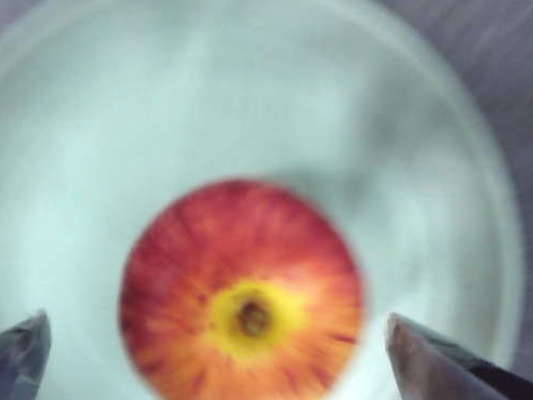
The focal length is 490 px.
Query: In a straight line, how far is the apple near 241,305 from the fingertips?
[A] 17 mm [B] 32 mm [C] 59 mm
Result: A
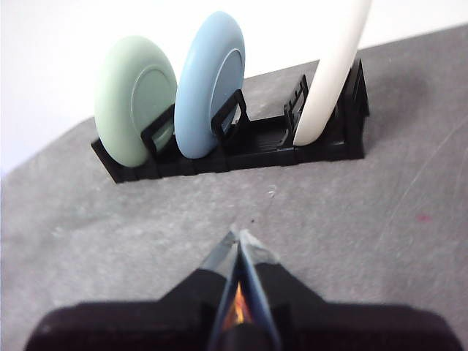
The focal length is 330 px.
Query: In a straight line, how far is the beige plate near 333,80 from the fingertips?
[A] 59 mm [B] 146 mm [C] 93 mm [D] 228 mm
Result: D
